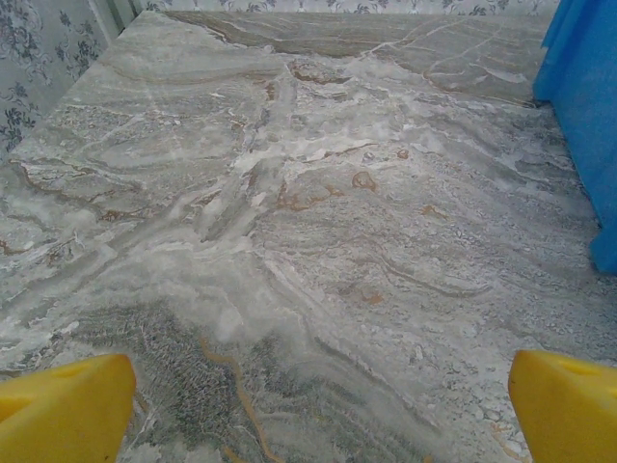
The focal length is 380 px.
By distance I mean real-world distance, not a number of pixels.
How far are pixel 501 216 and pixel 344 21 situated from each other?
0.246 meters

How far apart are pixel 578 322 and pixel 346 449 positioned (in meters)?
0.113

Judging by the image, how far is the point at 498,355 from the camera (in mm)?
155

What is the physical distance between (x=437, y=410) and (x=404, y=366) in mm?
20

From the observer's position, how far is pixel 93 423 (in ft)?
0.259

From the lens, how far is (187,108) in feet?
0.891

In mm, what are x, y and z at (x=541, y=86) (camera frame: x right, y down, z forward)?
(150, -96, 246)

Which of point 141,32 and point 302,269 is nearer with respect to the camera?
point 302,269

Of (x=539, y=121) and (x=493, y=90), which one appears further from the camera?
(x=493, y=90)

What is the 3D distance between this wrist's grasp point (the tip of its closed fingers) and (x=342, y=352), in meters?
0.069

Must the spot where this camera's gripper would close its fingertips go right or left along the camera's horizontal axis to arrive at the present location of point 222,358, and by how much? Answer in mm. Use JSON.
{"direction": "left", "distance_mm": 40}

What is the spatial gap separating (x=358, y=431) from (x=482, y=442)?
45 millimetres

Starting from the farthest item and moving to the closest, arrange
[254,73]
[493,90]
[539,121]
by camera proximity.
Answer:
1. [254,73]
2. [493,90]
3. [539,121]

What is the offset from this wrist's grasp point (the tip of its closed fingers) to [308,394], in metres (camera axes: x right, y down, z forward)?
(-0.003, 0.029, 0.056)

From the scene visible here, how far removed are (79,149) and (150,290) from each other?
0.133 meters

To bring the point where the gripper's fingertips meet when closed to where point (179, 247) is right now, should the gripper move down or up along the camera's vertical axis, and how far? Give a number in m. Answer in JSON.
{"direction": "up", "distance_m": 0.027}

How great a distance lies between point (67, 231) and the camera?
206mm

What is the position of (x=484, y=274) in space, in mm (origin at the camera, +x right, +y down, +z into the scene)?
(81, 20, 178)

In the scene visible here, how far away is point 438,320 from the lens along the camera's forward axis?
0.166 metres

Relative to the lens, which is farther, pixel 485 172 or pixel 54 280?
pixel 485 172

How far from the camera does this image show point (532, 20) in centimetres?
33.1

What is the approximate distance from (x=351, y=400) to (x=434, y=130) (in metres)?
0.175

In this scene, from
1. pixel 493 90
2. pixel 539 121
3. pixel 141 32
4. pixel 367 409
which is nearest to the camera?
pixel 367 409

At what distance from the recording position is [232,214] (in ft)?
0.683

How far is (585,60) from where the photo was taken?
205 millimetres

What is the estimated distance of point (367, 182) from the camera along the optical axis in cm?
21.8

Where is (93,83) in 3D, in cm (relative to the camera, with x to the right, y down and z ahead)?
(-17.5, -11.9, 29.9)
